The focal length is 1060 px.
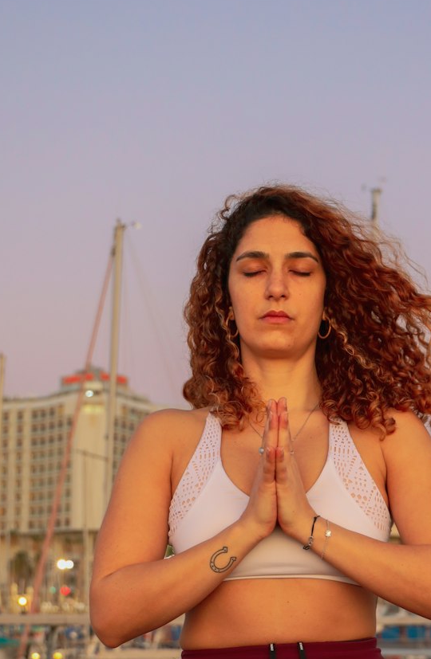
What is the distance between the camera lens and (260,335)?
3173 millimetres

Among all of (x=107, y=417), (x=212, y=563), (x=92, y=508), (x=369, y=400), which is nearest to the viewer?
(x=212, y=563)

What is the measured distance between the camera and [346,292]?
3391 millimetres

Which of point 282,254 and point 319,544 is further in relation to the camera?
point 282,254

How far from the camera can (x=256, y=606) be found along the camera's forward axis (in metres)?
2.64

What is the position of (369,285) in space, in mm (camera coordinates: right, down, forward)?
(497, -141, 3389)

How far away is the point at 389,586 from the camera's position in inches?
101

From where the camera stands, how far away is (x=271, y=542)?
270 cm

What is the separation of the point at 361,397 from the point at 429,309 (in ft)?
1.69

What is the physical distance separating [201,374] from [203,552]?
0.96m

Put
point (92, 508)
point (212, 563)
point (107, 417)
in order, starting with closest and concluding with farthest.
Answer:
1. point (212, 563)
2. point (107, 417)
3. point (92, 508)

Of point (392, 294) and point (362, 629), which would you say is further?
point (392, 294)

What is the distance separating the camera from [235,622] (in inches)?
104

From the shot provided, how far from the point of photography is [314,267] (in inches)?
128

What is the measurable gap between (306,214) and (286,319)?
1.25 ft

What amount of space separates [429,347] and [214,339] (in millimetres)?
719

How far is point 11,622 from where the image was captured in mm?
5689

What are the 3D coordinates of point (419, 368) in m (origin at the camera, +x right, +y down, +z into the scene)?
(0.66, 0.13, 3.39)

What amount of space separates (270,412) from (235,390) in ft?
1.95

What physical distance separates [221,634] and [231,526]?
31 cm

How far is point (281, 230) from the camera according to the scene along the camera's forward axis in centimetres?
328

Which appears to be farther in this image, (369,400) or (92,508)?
(92,508)

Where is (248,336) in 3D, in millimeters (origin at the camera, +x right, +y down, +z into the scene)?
(101, 22, 3208)
